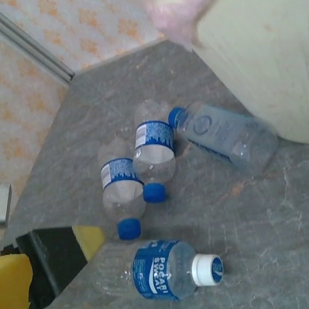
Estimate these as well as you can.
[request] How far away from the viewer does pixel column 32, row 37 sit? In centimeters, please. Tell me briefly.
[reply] Estimated at 82.6 centimeters.
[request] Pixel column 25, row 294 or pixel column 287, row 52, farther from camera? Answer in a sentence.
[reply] Pixel column 287, row 52, it's more distant.
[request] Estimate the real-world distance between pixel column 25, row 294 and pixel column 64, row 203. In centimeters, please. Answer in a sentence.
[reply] The distance is about 51.7 centimeters.
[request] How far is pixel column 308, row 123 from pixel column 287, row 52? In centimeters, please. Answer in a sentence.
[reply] They're about 10.7 centimeters apart.
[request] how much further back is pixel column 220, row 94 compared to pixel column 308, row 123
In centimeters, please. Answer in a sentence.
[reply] Pixel column 220, row 94 is 17.3 centimeters farther back.
